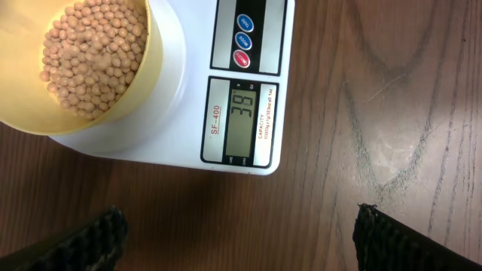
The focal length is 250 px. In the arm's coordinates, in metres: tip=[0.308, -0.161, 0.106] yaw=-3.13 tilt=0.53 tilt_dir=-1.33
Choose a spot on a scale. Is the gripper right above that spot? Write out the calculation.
Scale: at (205, 125)
Going straight down, the gripper lands at: (258, 183)
Error right in the image ≈ -0.040 m
Error up in the image ≈ 0.047 m
Image right, in the arm's axes = (cos(yaw), sin(yaw)) = (cos(-3.13), sin(-3.13)) = (-1.000, -0.012)
Image up, in the arm's axes = (-sin(yaw), cos(yaw)) = (0.012, -1.000)
Move = error right · image right + error up · image up = -0.040 · (-1.000, -0.012) + 0.047 · (0.012, -1.000) = (0.041, -0.047) m
Target = tip + move = (0.308, -0.161) + (0.041, -0.047) = (0.349, -0.208) m
Distance to move = √(0.041² + (-0.047)²) = 0.062 m
Lined up (within 0.02 m)? 0.062 ≥ 0.02, so no
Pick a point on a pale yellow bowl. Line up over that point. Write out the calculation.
Pale yellow bowl: at (32, 113)
Going straight down, the gripper lands at: (258, 183)
Error right in the image ≈ -0.140 m
Error up in the image ≈ 0.051 m
Image right, in the arm's axes = (cos(yaw), sin(yaw)) = (cos(-3.13), sin(-3.13)) = (-1.000, -0.012)
Image up, in the arm's axes = (-sin(yaw), cos(yaw)) = (0.012, -1.000)
Move = error right · image right + error up · image up = -0.140 · (-1.000, -0.012) + 0.051 · (0.012, -1.000) = (0.141, -0.049) m
Target = tip + move = (0.308, -0.161) + (0.141, -0.049) = (0.449, -0.210) m
Distance to move = √(0.141² + (-0.049)²) = 0.149 m
Lined up to begin with (within 0.02 m)? 0.149 ≥ 0.02, so no
